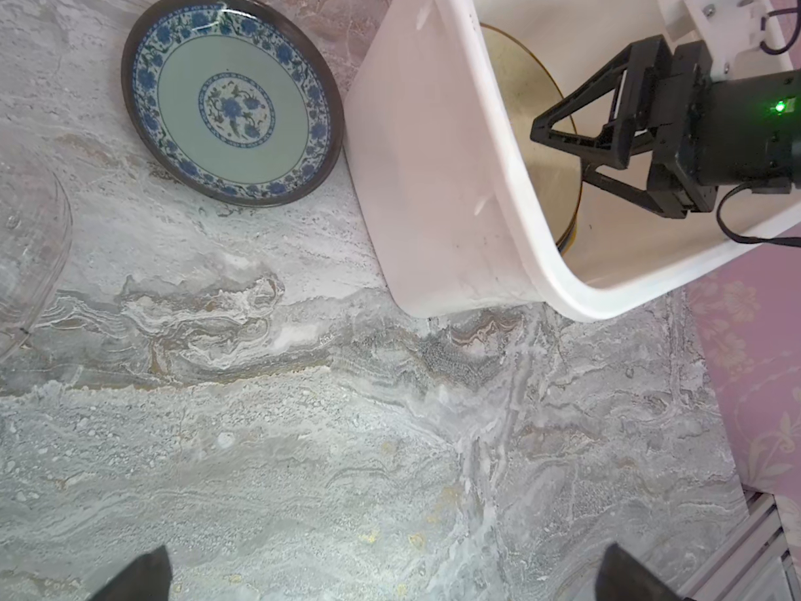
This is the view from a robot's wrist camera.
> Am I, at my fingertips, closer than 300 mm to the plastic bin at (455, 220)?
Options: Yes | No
Yes
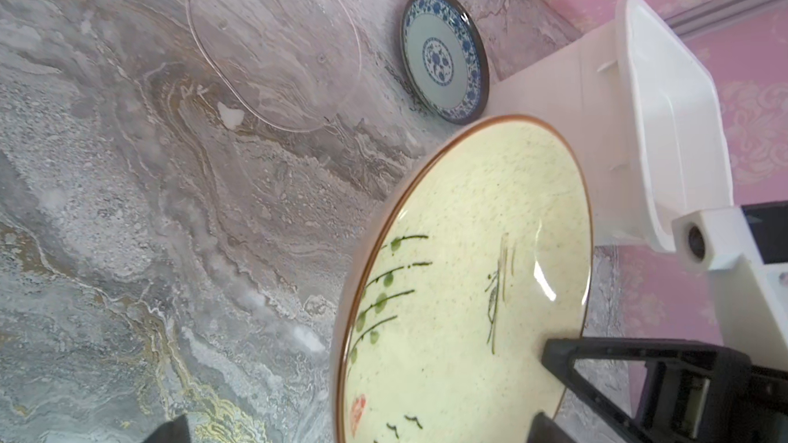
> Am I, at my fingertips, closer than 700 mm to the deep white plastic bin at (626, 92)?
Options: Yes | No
Yes
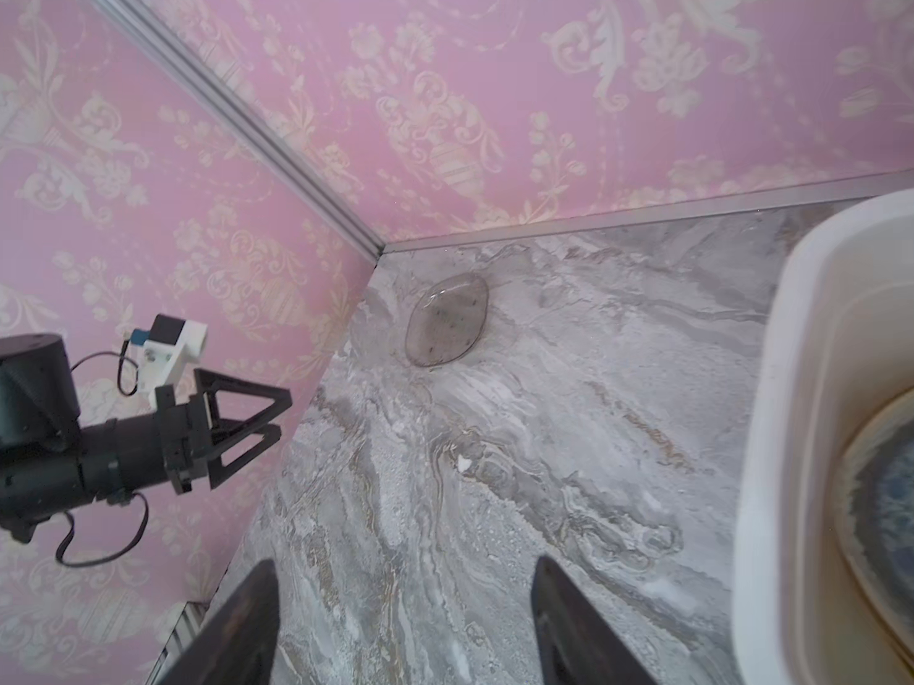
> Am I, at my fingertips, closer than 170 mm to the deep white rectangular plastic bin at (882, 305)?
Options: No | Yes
No
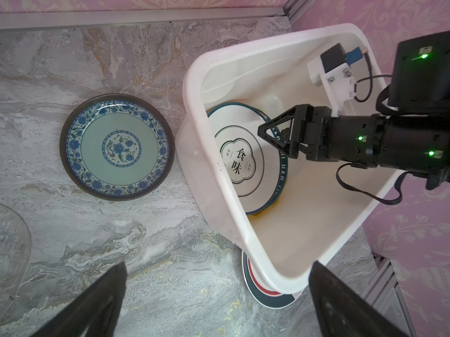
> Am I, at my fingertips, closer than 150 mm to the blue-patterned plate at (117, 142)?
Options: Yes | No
No
